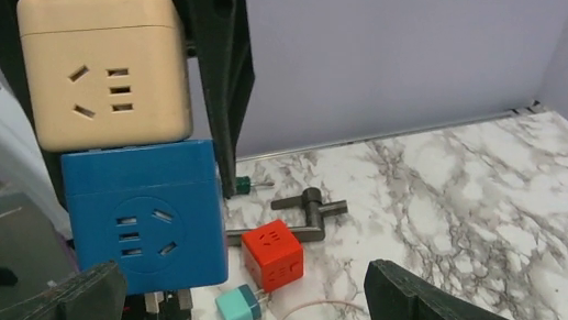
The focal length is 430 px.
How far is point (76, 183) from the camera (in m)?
0.17
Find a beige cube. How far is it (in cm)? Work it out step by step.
Pixel: (103, 53)
Opposite edges: (28, 74), (185, 59)
Apparent span = sqrt((185 - 28)**2 + (74 - 59)**2) = 158 px
Real span ~ 5.9 cm
Depth = focal length * real span / apparent span = 430 * 5.9 / 158 = 16.1 cm
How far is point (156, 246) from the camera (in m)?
0.17
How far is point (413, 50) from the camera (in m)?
0.73
